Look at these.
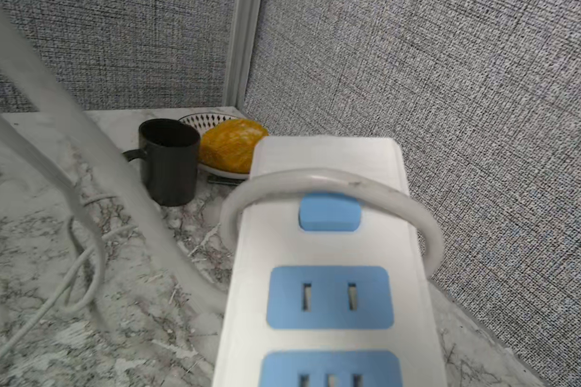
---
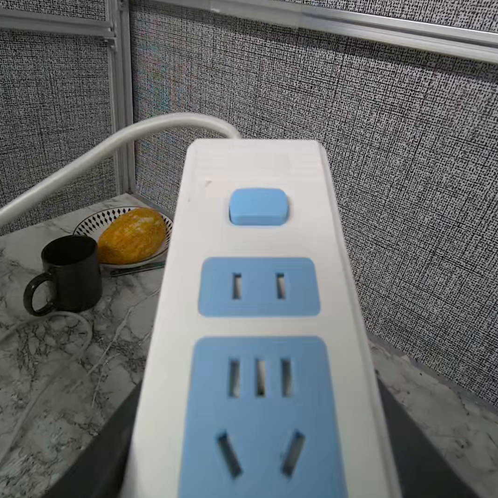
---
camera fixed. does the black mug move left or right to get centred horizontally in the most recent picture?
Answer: right
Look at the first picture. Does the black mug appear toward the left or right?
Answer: left
